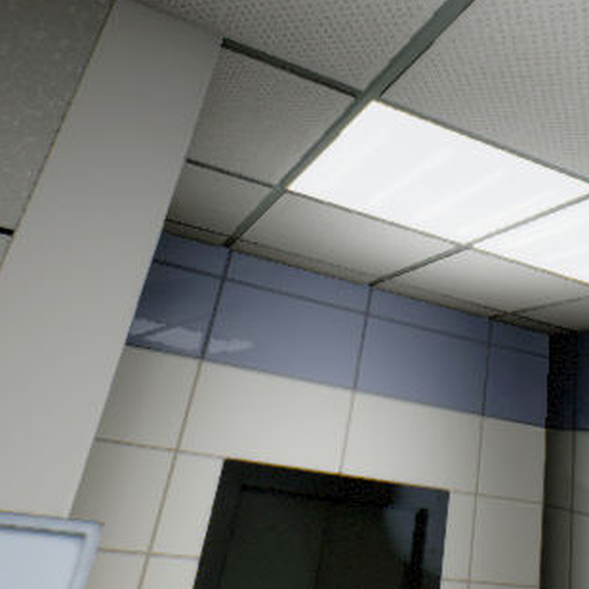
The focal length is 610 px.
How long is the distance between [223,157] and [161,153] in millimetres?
991

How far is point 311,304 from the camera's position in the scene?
4.16 m

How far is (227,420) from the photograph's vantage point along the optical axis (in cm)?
392

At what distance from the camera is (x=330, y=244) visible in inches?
138

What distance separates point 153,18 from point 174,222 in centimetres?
208

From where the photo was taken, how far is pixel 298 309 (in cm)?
412

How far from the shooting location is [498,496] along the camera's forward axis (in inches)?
172

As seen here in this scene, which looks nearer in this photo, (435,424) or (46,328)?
(46,328)

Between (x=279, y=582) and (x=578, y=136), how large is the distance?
3.20 m

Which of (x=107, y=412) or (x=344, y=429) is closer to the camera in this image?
(x=107, y=412)

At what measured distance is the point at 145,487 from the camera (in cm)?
375

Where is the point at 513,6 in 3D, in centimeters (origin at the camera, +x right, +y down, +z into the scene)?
(52, -68, 129)

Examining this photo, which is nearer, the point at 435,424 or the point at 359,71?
the point at 359,71

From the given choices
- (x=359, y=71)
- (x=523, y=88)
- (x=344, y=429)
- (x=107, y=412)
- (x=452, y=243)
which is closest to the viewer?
(x=523, y=88)

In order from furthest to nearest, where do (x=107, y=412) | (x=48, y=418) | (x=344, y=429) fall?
1. (x=344, y=429)
2. (x=107, y=412)
3. (x=48, y=418)

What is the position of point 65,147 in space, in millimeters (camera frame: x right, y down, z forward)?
(-547, -368, 1551)

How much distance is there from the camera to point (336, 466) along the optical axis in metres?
4.07

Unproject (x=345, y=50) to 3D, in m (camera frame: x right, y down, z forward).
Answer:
(0.14, -0.69, 1.63)

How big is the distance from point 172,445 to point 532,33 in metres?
3.10

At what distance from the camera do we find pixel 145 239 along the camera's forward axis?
158 centimetres

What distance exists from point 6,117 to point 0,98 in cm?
5

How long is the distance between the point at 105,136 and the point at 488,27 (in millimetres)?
1005

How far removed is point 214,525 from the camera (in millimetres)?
3797
